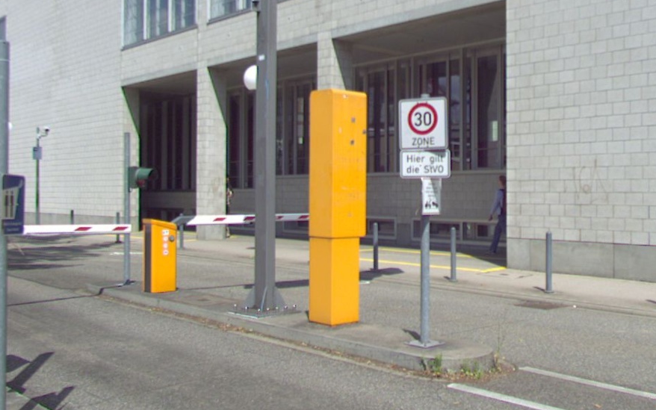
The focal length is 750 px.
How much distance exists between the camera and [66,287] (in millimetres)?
10546

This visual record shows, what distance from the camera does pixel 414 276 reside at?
463 inches

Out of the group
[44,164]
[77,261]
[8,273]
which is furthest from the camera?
[44,164]

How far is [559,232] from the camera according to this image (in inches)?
483

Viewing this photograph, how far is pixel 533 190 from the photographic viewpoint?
41.5ft

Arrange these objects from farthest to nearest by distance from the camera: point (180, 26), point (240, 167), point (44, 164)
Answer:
point (44, 164) → point (240, 167) → point (180, 26)

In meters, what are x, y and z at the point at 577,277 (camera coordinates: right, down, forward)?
(3.83, 1.08, 11.17)

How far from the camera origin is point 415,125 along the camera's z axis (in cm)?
623

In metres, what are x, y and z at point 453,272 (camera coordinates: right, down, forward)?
(2.00, 1.04, 11.68)

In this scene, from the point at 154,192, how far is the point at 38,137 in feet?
19.2

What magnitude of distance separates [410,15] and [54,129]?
19.0m

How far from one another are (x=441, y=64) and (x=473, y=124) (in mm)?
2738

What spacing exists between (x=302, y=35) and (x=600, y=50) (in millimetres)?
7890

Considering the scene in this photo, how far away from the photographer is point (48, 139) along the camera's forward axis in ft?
98.0

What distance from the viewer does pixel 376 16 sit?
1563 cm

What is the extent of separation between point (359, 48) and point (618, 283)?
9942mm

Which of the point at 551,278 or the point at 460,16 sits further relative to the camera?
the point at 460,16

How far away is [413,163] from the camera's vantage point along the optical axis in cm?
622

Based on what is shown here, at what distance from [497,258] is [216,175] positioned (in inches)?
382

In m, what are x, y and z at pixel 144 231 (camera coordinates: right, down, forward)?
(-2.32, 0.32, 9.81)

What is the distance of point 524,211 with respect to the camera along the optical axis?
1278cm

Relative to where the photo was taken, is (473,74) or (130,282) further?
(473,74)

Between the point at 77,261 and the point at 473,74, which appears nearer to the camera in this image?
the point at 77,261
